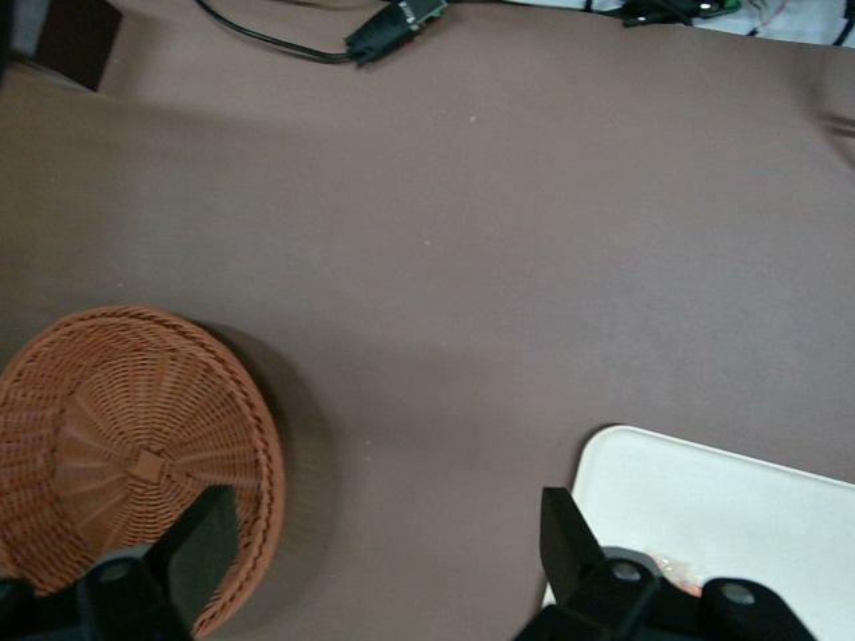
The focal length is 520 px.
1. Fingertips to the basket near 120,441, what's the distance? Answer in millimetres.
Something like 419 millimetres.
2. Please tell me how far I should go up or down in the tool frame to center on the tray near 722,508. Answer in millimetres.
The gripper should go 133 millimetres down.
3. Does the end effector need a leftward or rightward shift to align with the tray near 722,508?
Should be right.
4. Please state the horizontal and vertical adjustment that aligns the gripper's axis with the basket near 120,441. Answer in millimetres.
Move 273 millimetres left and 104 millimetres down.
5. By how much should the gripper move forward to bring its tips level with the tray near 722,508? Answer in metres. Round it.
Close to 0.23 metres.
